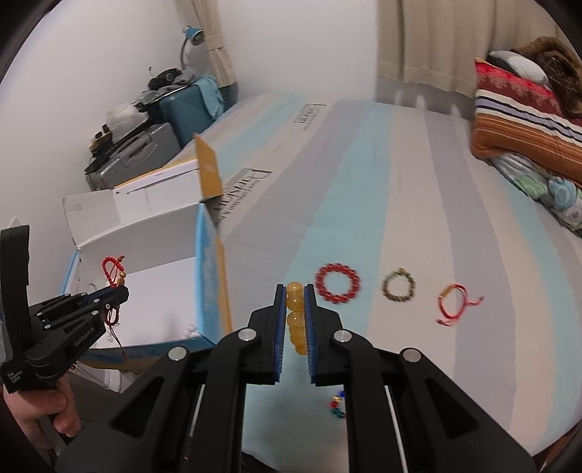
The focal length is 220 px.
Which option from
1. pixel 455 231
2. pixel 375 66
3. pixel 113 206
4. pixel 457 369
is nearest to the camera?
pixel 457 369

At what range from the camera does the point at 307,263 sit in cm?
39.1

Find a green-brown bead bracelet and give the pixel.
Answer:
(398, 286)

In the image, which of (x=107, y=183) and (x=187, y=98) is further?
(x=187, y=98)

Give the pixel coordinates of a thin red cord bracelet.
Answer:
(455, 304)

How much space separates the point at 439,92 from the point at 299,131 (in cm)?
77.8

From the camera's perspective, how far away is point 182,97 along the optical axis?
816 millimetres

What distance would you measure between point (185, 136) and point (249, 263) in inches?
34.99

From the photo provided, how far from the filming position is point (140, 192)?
1.684 feet

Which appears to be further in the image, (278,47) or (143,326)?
(278,47)

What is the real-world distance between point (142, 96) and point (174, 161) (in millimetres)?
472

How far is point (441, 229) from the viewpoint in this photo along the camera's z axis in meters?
0.41

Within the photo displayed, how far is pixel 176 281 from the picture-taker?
0.38m

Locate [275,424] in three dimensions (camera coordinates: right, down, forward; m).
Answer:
(-0.029, 0.247, 0.220)

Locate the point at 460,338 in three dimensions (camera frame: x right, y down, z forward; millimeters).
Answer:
(256, 158, 257)

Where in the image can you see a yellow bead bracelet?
[295, 317]

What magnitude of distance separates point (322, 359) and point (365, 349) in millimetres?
15

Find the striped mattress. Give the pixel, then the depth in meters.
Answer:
(364, 182), 0.547 meters

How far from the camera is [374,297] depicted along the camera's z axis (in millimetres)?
330

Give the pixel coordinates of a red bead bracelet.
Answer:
(337, 283)

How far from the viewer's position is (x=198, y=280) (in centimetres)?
24.4

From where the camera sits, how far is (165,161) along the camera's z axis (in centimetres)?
86.3
